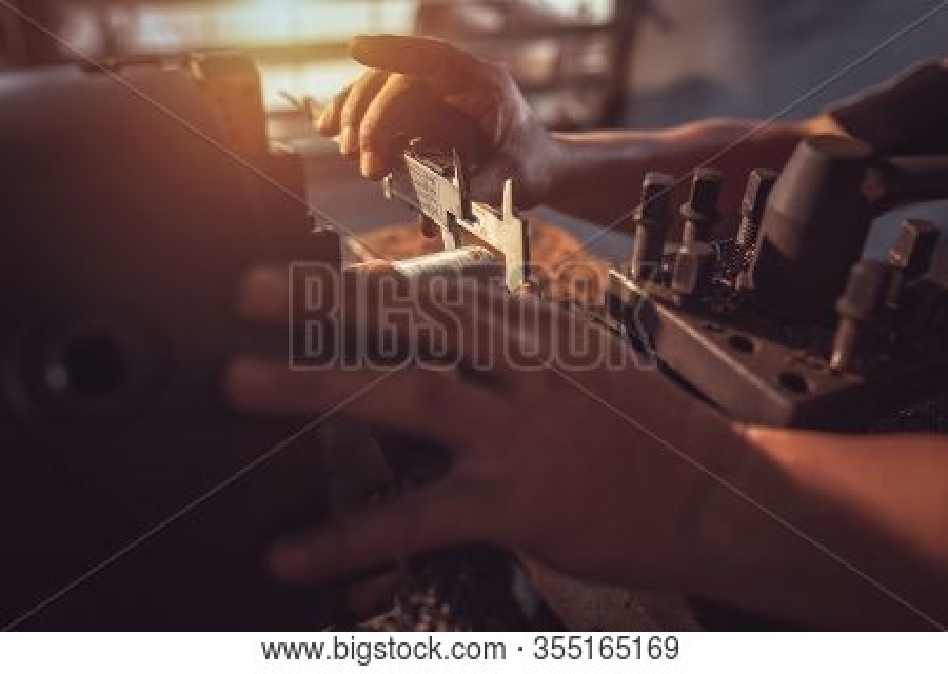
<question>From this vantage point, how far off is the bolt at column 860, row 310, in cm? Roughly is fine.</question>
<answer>~54 centimeters.</answer>
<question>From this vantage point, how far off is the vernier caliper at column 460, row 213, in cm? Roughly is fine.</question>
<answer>~70 centimeters.</answer>
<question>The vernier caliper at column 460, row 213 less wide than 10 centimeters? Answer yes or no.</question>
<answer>Yes.</answer>
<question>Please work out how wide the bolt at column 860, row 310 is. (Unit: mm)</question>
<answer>~23 millimeters.</answer>
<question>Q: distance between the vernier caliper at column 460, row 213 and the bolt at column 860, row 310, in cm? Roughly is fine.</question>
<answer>~26 centimeters.</answer>
